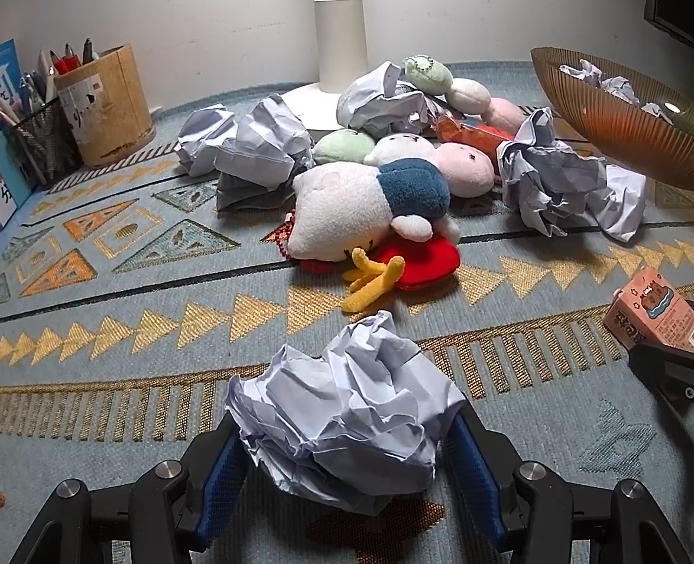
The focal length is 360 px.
Quick one: depth of point (646, 255) in cm? Number only.
17.3
Quick one: depth of point (242, 154) in cm? Number only.
18.1
Quick one: depth of point (311, 538) in cm? Number only.
9.5
